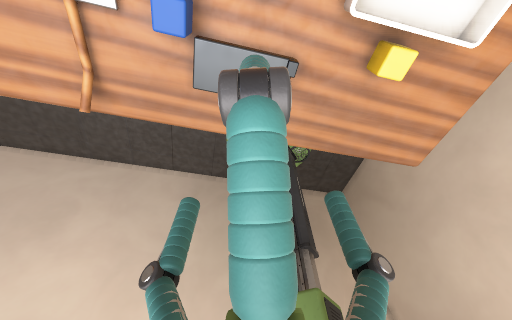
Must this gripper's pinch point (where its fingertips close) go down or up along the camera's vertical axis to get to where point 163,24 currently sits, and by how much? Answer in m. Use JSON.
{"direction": "up", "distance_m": 0.205}

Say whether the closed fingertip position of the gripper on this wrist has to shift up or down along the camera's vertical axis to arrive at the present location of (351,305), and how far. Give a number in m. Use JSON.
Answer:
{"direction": "down", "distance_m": 0.058}

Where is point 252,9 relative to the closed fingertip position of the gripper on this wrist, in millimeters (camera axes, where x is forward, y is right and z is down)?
(214, -8, -249)

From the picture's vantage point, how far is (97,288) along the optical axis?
1.017 meters

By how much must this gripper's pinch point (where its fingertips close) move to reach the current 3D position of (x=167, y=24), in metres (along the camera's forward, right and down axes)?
(0.183, -0.133, -0.205)

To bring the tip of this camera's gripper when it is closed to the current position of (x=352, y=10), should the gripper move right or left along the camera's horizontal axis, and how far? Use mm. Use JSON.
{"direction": "right", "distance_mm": 139}

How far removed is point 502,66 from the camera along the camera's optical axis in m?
0.408

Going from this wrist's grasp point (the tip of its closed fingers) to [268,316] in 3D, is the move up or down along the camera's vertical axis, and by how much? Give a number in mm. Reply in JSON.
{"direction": "down", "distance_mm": 22}

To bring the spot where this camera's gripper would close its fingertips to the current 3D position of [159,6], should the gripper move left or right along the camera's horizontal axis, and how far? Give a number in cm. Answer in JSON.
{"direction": "left", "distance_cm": 13.9}

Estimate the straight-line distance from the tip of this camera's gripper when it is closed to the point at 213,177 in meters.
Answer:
1.656

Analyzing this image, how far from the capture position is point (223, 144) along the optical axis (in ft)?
5.128

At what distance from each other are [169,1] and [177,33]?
0.039 meters

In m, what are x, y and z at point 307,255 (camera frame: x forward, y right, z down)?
(0.787, 0.190, 0.352)

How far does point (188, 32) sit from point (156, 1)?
55 millimetres

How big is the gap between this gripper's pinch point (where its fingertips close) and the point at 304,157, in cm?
124.0

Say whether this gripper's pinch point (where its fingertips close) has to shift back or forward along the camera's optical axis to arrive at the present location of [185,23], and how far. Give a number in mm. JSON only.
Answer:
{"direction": "forward", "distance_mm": 184}

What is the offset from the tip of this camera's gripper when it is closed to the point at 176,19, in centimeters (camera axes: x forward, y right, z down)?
(17.9, -11.9, -21.0)

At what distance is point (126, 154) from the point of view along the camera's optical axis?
1608mm

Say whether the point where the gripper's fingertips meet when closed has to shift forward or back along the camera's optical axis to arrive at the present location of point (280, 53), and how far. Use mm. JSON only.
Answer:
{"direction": "forward", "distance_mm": 256}

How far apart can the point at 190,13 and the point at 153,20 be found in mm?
57
